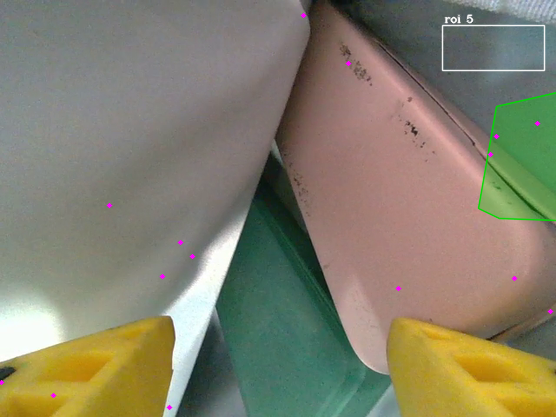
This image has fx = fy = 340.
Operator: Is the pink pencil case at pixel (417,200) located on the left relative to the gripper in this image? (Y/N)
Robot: N
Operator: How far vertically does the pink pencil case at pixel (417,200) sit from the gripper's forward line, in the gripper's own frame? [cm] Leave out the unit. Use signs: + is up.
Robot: +3.4
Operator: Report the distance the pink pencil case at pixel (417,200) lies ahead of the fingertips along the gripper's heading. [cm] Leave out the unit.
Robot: 1.4
